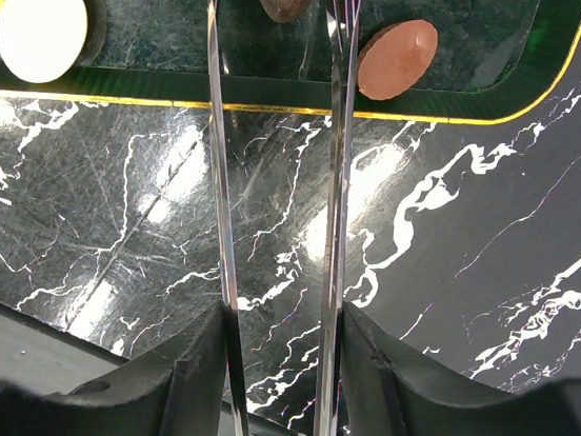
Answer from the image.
> How far is it, along the gripper's heading, from the fingertips to the black gold-rimmed rectangular tray at <506, 52>?
The gripper's remaining advance to be level with the black gold-rimmed rectangular tray at <506, 52> is 112 mm.
> In which lateral direction, left or right, does the black gold-rimmed rectangular tray at <506, 52> sit relative to the gripper?
To center on the black gold-rimmed rectangular tray at <506, 52>, the arm must translate right.
